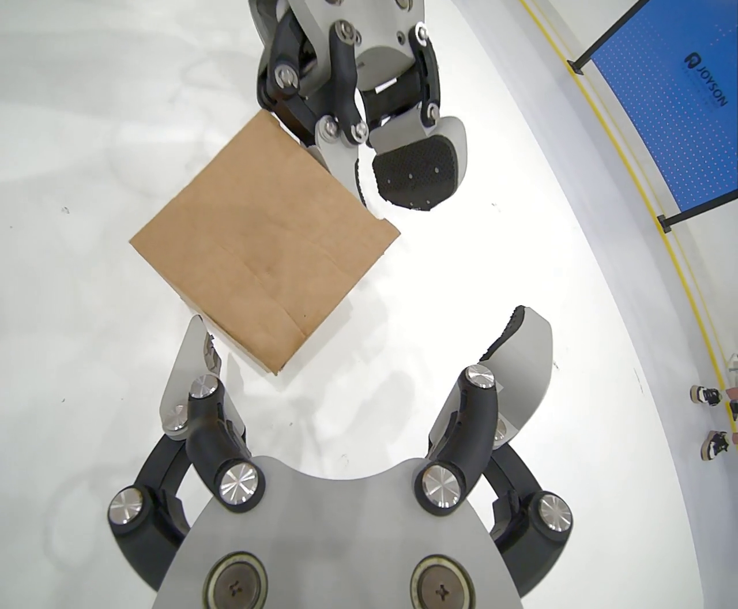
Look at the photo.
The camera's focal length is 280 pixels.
Of the point at 327,420 and the point at 504,189, the one sitting further away is the point at 504,189.
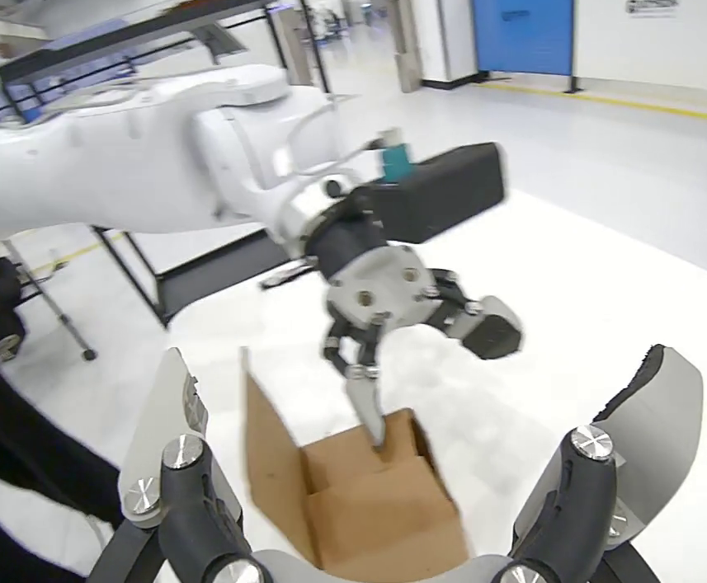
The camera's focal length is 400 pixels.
Of the point at 340,54 and the point at 384,312, the one sitting further away is the point at 340,54.
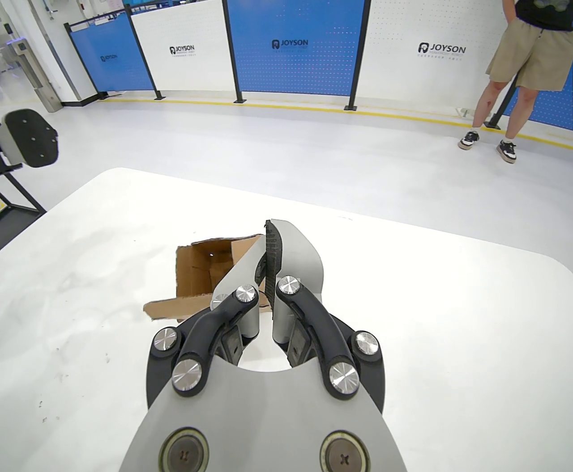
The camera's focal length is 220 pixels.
Of the point at 216,121 and the point at 330,283, the one sitting further away is the point at 216,121.
